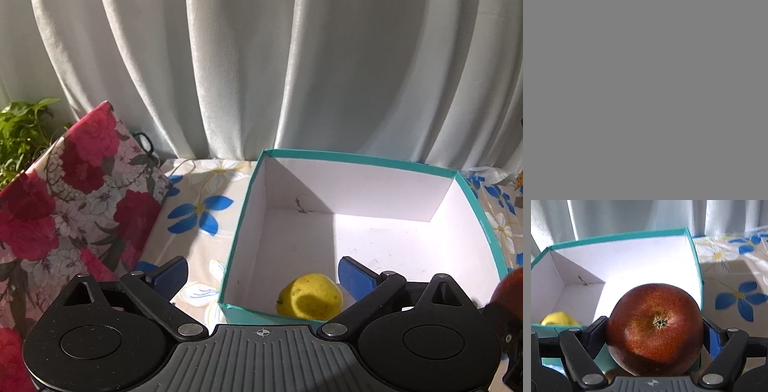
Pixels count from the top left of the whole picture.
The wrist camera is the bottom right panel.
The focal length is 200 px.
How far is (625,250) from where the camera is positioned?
37.0 centimetres

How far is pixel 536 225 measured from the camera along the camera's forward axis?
1.471ft

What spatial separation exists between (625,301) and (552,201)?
0.437 metres

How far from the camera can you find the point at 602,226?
1.589 feet

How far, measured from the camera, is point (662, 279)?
0.410 m

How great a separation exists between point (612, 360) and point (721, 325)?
0.577ft

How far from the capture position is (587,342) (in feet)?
0.334

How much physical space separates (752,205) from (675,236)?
0.277 meters

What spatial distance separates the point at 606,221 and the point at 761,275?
0.383 metres

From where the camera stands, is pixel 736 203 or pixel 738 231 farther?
pixel 738 231

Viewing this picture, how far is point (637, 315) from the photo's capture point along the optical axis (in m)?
0.113

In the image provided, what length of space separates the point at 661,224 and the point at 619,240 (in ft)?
0.621

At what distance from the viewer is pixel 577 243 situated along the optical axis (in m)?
0.366

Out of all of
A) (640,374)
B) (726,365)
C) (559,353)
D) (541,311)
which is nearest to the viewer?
(726,365)

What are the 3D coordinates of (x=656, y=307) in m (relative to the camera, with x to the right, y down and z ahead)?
(0.004, 0.006, 0.114)

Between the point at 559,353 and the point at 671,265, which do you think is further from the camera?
the point at 671,265

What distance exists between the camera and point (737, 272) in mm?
390

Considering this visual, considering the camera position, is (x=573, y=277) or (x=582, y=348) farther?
(x=573, y=277)

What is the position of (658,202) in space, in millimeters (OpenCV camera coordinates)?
(22, -228, 462)

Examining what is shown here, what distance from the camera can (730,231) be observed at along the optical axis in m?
0.500

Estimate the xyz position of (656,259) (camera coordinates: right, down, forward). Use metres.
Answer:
(0.013, -0.068, 0.378)

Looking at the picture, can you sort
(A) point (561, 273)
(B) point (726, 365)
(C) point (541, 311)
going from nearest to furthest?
(B) point (726, 365) < (C) point (541, 311) < (A) point (561, 273)

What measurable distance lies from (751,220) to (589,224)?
0.430 metres
